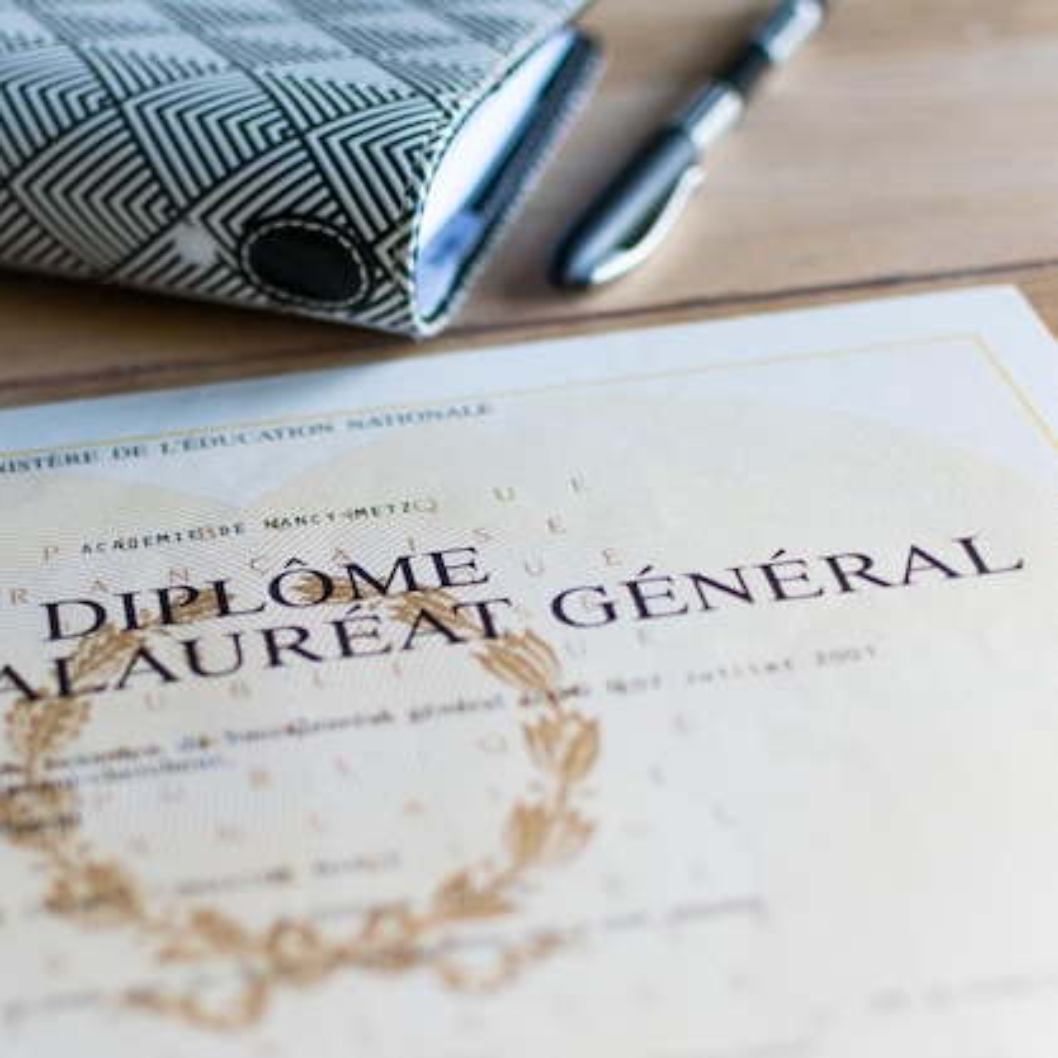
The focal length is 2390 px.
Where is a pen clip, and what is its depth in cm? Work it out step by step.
Location: (650, 229)
Edges: (597, 285), (704, 168)
Size in the image = sqrt((704 - 597)**2 + (285 - 168)**2) = 159 px
Physical size ~ 2.8 cm
Depth = focal length * physical size / size in the image = 2390 * 2.8 / 159 = 42.1 cm
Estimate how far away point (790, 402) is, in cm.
39.0
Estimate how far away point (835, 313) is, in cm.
40.7
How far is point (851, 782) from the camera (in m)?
0.332
